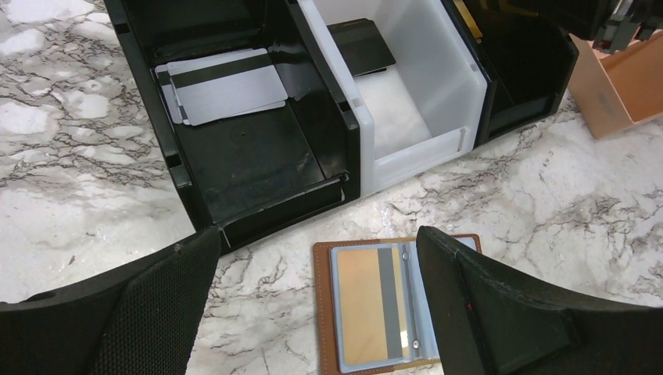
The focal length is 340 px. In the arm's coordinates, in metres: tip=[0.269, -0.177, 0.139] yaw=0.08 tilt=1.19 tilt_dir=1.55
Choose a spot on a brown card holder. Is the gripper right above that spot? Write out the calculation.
Brown card holder: at (323, 248)
Spot straight below the gripper: (282, 261)
Gap right in the picture ≈ 0.033 m
Gap up in the picture ≈ 0.012 m
Picture right, in the arm's axes = (cos(yaw), sin(yaw)) = (cos(0.08), sin(0.08)) = (0.997, 0.080)
Picture up, in the arm's axes = (-sin(yaw), cos(yaw)) = (-0.080, 0.997)
Move = gap right · picture right + gap up · picture up = 0.033 · (0.997, 0.080) + 0.012 · (-0.080, 0.997) = (0.032, 0.015) m
Goal = tip + move = (0.269, -0.177) + (0.032, 0.015) = (0.301, -0.162) m
Distance to move = √(0.032² + 0.015²) = 0.035 m
Lined up (within 0.02 m)? 0.035 ≥ 0.02, so no
